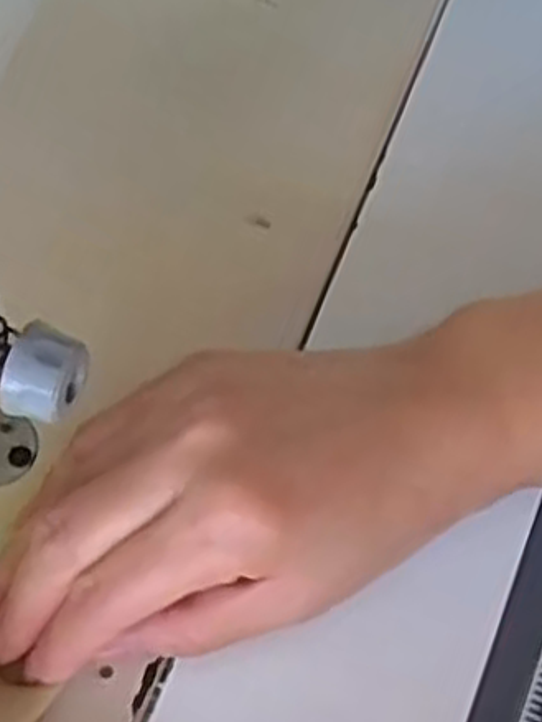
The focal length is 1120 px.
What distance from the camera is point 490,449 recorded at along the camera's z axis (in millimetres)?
283

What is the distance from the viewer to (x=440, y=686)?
30.7 centimetres

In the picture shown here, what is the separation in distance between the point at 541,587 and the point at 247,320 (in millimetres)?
118

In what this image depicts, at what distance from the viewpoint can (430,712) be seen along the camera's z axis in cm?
30.6

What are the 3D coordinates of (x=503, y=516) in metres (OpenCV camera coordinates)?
(0.065, 0.044, 0.312)

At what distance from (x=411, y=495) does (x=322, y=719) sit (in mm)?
75

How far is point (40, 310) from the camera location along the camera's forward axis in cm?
33.2

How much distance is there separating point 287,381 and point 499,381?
5.4cm

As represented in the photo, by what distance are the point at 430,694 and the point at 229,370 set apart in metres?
0.109

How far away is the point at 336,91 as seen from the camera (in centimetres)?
39.2

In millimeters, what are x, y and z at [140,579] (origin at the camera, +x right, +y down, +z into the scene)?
(-31, 53, 265)

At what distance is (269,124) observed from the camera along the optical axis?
0.378 m

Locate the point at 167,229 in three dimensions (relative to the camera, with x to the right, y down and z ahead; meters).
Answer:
(-0.033, -0.040, 0.356)

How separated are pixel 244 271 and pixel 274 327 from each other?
2.1 centimetres

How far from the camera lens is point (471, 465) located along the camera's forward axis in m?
0.283

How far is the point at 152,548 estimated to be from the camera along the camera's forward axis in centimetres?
26.3

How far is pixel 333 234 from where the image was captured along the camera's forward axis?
366 millimetres
